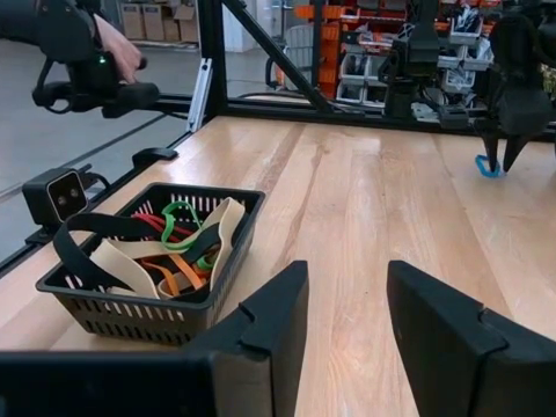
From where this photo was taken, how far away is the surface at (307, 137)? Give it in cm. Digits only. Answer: 66.7
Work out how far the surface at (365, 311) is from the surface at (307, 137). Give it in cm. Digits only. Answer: 42.6
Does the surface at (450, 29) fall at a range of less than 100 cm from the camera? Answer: no
